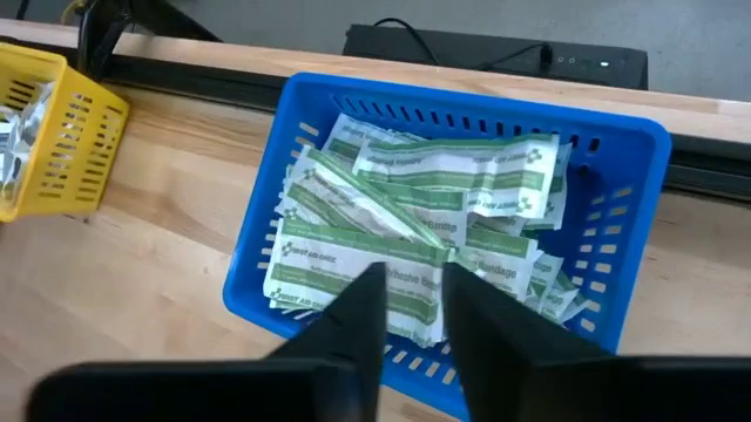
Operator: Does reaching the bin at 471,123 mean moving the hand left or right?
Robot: right
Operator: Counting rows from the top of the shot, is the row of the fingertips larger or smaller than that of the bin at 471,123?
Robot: larger
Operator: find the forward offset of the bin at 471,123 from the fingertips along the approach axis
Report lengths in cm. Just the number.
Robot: 6.3
